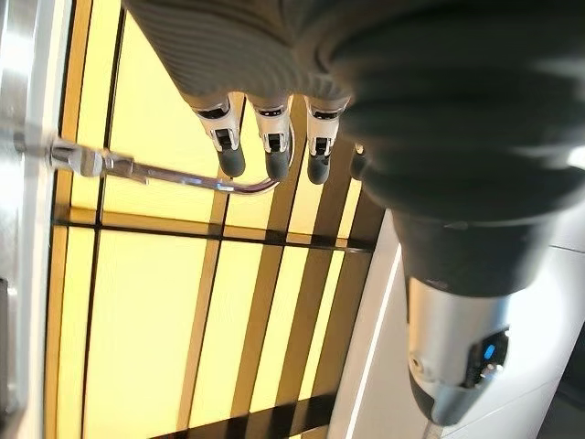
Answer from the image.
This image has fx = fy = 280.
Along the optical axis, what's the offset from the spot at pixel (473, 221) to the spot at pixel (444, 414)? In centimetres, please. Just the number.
2.6

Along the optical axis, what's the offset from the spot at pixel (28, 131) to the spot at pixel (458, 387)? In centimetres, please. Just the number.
-29.4

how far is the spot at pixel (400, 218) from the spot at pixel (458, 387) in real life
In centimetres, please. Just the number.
4.9

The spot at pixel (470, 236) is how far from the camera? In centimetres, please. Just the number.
6.0

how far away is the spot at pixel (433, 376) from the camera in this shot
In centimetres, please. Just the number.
7.9

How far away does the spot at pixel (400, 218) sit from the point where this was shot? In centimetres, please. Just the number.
6.8

